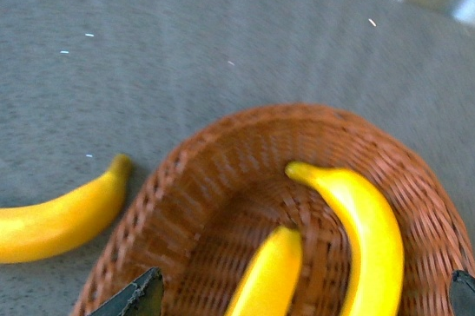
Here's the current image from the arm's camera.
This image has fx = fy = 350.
Robot self-check: advance 60 millimetres in gripper direction; still short of the banana seen at (43, 230)?
A: Yes B: No
A
How far left or right should I steer the arm to line up with the banana seen at (43, 230)?
A: right by 174 millimetres B: left by 174 millimetres
B
